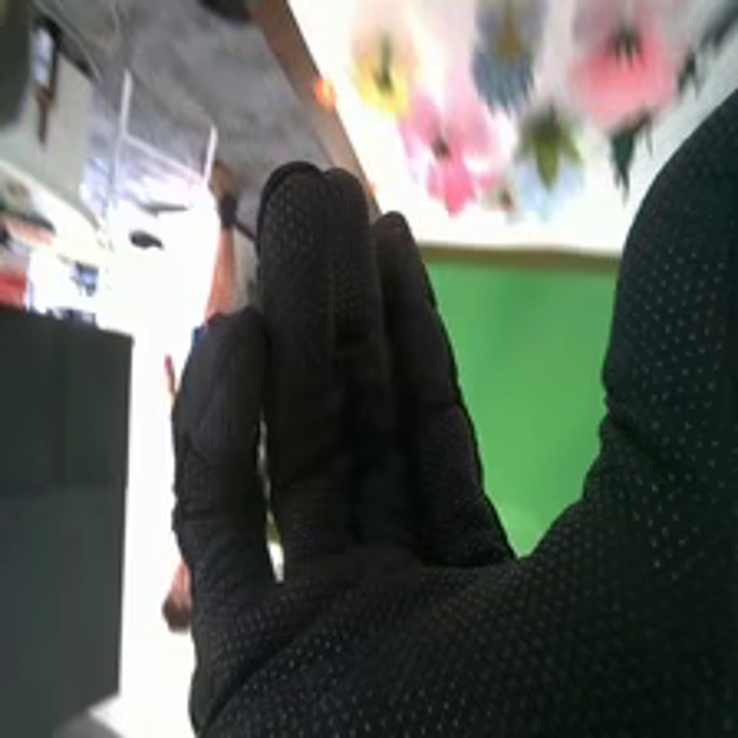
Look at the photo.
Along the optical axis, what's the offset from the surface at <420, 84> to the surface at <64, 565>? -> Around 32.0 centimetres, I think.
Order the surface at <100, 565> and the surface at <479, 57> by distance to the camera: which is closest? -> The surface at <479, 57>, by the look of it.
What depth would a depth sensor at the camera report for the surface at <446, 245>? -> Estimated at 43.4 centimetres.
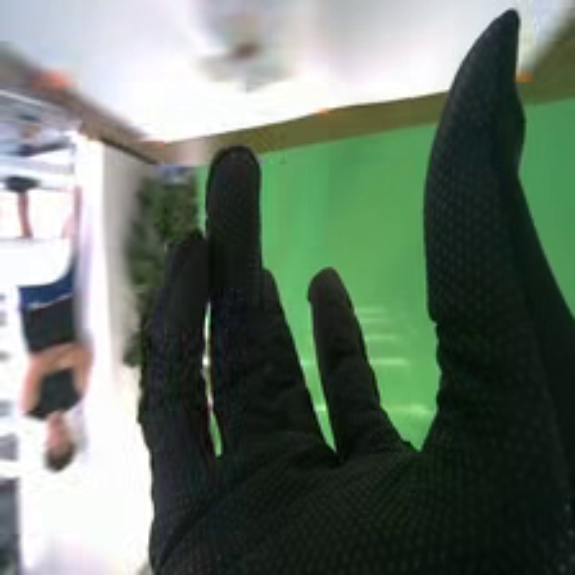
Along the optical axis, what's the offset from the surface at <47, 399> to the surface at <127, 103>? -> Around -216.1 centimetres, I think.
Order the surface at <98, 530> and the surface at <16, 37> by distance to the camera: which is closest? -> The surface at <16, 37>, by the look of it.
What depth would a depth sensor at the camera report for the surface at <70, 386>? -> Estimated at 247.2 centimetres.
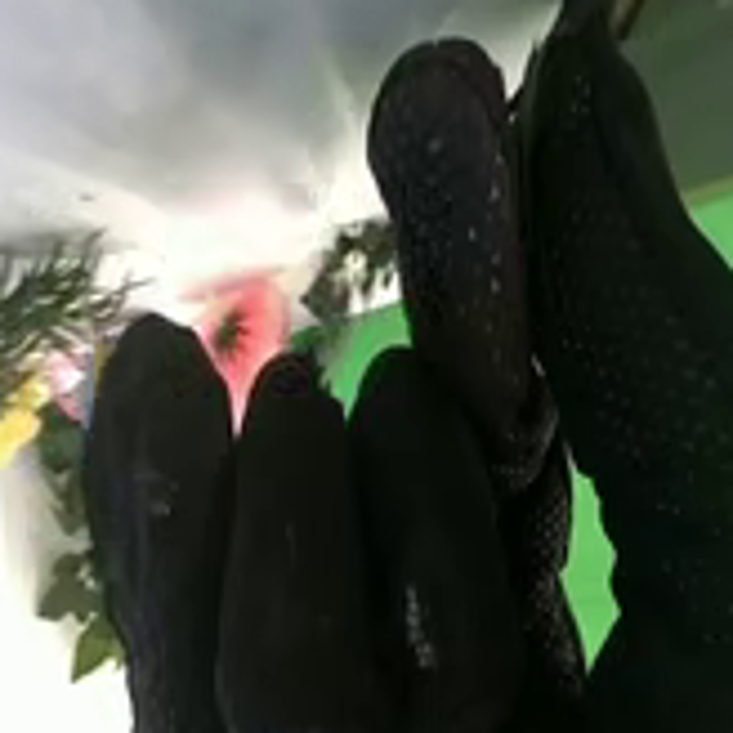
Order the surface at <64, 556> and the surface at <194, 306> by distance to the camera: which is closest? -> The surface at <194, 306>, by the look of it.
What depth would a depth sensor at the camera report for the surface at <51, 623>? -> Estimated at 277.2 centimetres.
